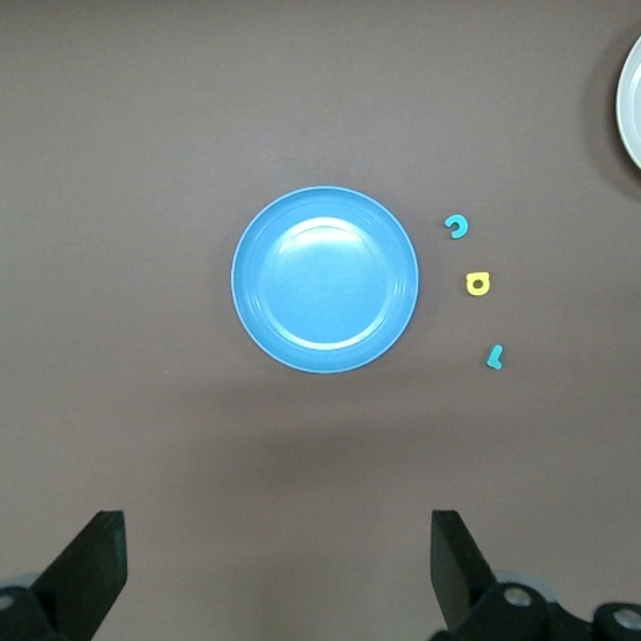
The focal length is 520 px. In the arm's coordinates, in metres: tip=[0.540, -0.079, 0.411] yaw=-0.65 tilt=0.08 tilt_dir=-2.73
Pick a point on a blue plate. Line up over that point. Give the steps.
Blue plate: pixel (325, 270)
Going straight down, the gripper lands at: (318, 323)
Offset right in the image ≈ 0.009 m
Offset up in the image ≈ 0.058 m
Image right, in the arm's axes = (cos(yaw), sin(yaw)) = (cos(-0.65), sin(-0.65)) = (0.796, -0.605)
Image up, in the arm's axes = (-sin(yaw), cos(yaw)) = (0.605, 0.796)
Move = offset right × image right + offset up × image up = 0.009 × (0.796, -0.605) + 0.058 × (0.605, 0.796) = (0.042, 0.041) m
Target = tip + move = (0.540, -0.079) + (0.042, 0.041) = (0.582, -0.038) m
Length of the move = √(0.042² + 0.041²) = 0.059 m
Already lined up (within 0.02 m)? 0.059 ≥ 0.02, so no
